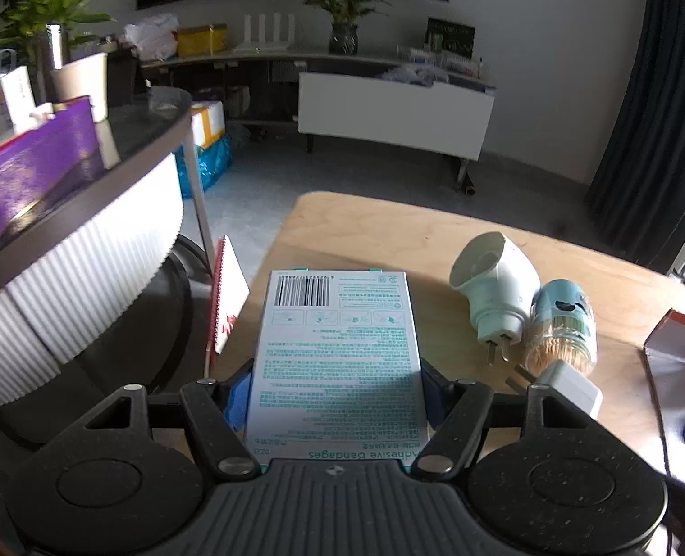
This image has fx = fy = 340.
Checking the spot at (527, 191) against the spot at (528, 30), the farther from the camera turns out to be the spot at (527, 191).
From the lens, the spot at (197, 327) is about 61 cm away.
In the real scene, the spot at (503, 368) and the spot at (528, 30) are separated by 136 cm, point to point.
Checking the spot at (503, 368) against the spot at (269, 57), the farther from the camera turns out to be the spot at (269, 57).
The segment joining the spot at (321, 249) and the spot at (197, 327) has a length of 45 cm.
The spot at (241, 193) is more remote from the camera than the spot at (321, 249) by 73 cm.
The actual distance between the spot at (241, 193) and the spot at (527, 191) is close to 110 cm.
